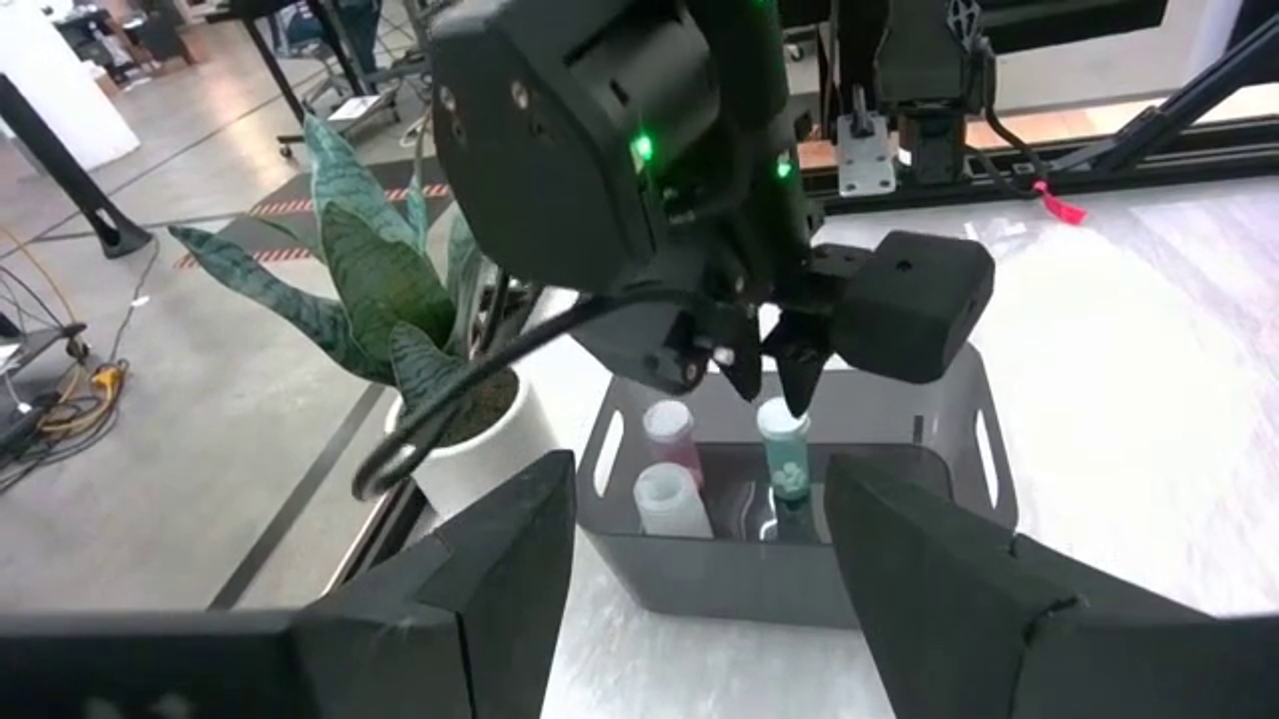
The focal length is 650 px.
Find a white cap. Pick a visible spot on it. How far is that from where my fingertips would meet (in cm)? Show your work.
Where the fingertips would meet: pixel (705, 478), depth ≈ 11.0 cm
White cap: pixel (780, 426), depth ≈ 34.6 cm
Ahead = object depth − fingertip depth = 34.6 − 11.0 = 23.6 cm
Right of the fingertips ≈ 6.2 cm
Down from the fingertips ≈ 1.4 cm
Straight-line distance = √(ahead² + right² + down²) = √(23.6² + 6.2² + 1.4²) = 24.4 cm
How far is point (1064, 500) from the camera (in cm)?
34.8
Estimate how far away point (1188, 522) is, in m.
0.32
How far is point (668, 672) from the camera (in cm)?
32.9
